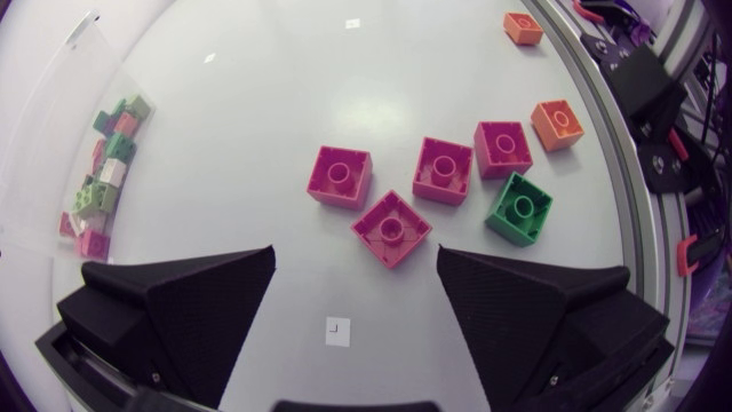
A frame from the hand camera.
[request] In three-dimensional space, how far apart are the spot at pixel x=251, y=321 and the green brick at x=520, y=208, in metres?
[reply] I'd say 0.153 metres.
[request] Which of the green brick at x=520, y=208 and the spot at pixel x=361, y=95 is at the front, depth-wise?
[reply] The green brick at x=520, y=208 is in front.
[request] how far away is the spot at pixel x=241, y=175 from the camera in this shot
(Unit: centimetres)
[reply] It's 19.3 centimetres away.
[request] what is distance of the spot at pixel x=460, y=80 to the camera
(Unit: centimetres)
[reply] Somewhere near 19.0 centimetres.
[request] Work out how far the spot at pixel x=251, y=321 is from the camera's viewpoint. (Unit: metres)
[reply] It's about 0.080 metres away.
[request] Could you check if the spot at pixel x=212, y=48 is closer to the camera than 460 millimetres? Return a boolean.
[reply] True
